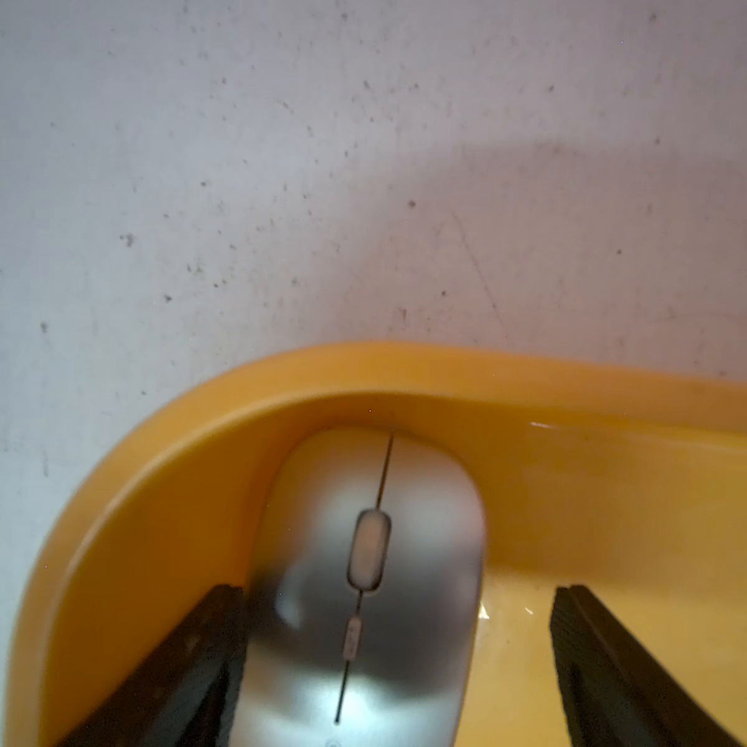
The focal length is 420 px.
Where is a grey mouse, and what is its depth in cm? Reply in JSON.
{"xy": [363, 589], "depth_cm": 8.9}
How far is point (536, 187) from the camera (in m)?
0.112
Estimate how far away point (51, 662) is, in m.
0.076
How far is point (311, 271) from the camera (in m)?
0.116
